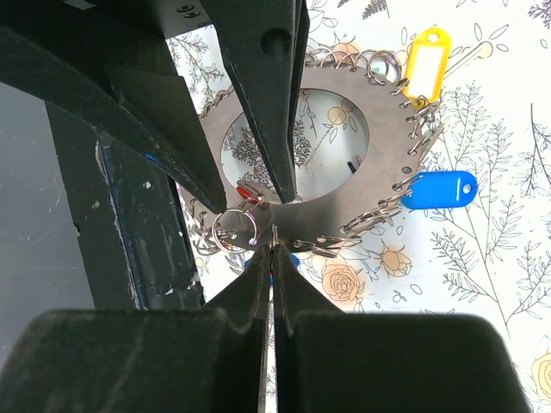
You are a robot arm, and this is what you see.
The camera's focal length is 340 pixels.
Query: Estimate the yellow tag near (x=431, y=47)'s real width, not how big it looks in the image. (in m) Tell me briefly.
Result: The span of the yellow tag near (x=431, y=47) from edge to edge is 0.022 m.
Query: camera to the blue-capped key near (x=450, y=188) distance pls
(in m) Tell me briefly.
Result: Measured from the camera, the blue-capped key near (x=450, y=188) is 0.192 m away.
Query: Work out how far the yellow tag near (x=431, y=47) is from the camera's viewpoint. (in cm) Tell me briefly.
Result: In camera coordinates, the yellow tag near (x=431, y=47) has a depth of 20.4 cm.
